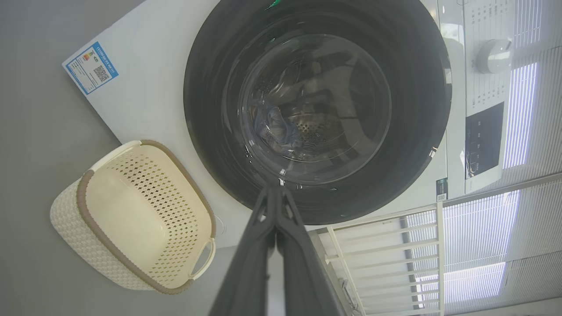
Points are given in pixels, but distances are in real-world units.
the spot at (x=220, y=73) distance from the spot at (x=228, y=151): 154 millimetres.
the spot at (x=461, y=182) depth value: 465 millimetres.
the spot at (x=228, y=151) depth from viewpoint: 453 millimetres.
